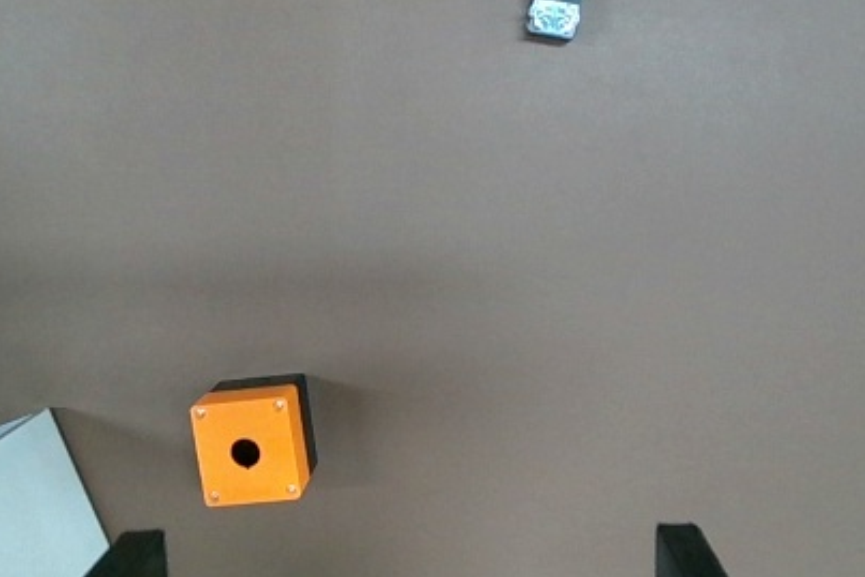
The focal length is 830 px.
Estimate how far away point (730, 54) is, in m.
0.61
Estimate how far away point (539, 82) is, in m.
0.62
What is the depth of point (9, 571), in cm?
54.7
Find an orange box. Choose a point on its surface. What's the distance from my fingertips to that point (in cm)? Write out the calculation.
Where the fingertips would meet: at (411, 541), depth ≈ 16.4 cm
Orange box: at (254, 427), depth ≈ 60.0 cm
Ahead = object depth - fingertip depth = 60.0 - 16.4 = 43.6 cm
Right of the fingertips ≈ -14.3 cm
Down from the fingertips ≈ 7.7 cm
Distance = √(ahead² + right² + down²) = √(43.6² + (-14.3)² + 7.7²) = 46.5 cm
